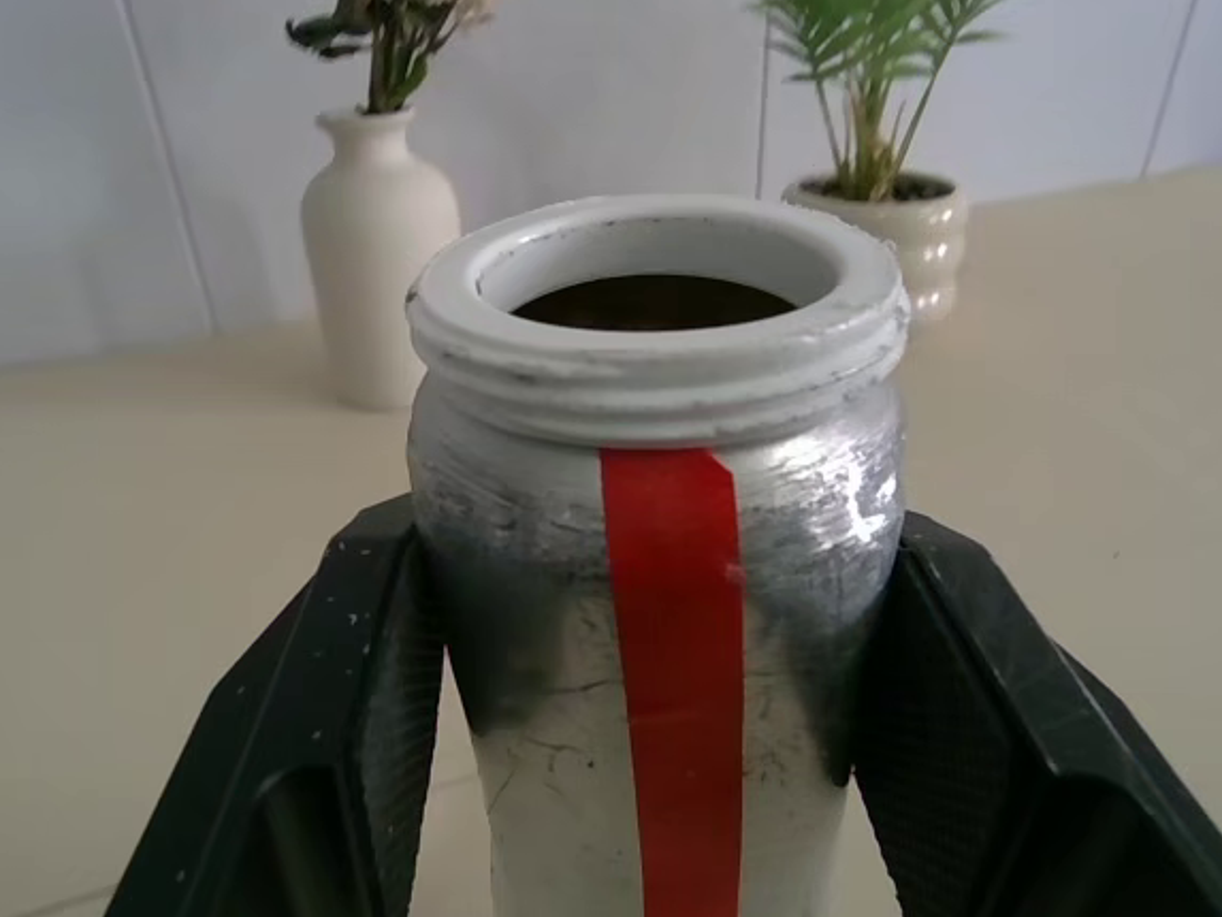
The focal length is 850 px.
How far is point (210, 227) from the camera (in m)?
0.548
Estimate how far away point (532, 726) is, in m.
0.074
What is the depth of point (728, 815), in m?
0.075
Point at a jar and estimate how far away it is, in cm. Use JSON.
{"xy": [653, 455], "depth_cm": 6.2}
